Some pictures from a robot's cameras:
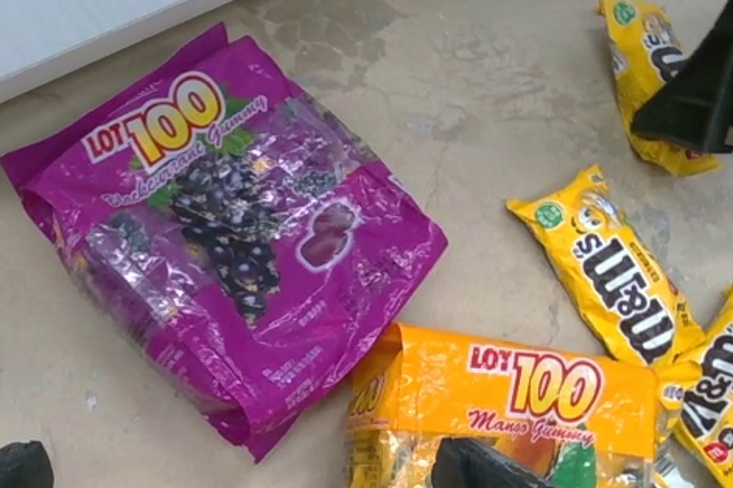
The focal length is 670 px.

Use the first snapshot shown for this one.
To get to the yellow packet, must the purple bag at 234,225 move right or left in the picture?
right
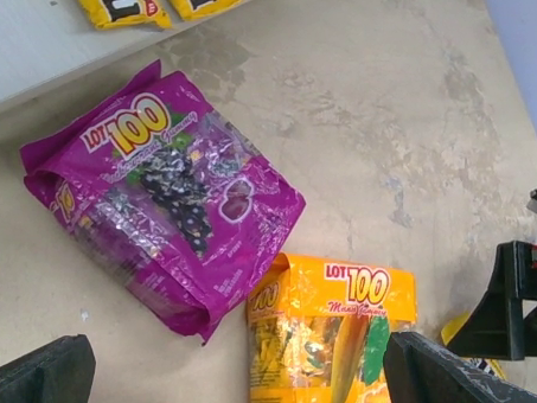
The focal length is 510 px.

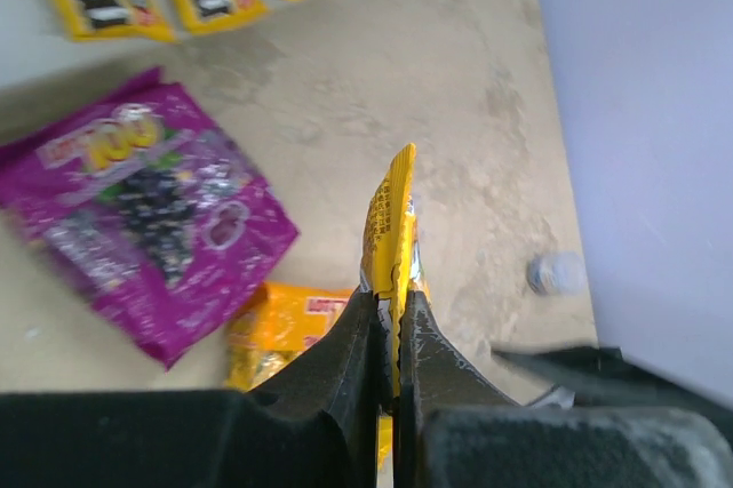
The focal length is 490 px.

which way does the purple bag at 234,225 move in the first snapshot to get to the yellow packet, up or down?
down
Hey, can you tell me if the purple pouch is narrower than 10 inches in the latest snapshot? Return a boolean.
true
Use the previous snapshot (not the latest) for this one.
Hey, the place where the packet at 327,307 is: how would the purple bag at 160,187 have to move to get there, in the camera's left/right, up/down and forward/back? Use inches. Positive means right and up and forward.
[+4.6, -3.3, +0.9]
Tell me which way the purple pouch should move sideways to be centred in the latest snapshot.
right
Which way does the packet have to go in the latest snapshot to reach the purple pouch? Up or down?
down
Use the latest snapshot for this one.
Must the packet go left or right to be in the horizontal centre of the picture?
right
